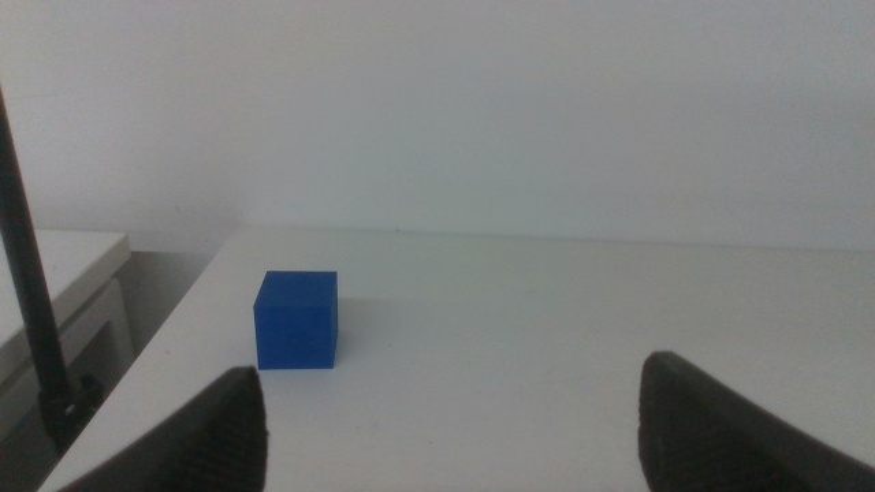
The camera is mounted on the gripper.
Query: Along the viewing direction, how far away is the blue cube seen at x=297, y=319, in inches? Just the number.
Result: 16.4
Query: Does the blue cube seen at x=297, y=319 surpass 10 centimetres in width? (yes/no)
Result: No.
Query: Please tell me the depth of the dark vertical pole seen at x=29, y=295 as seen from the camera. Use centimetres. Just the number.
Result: 44.1
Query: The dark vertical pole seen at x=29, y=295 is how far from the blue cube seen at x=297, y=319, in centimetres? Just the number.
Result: 19.7
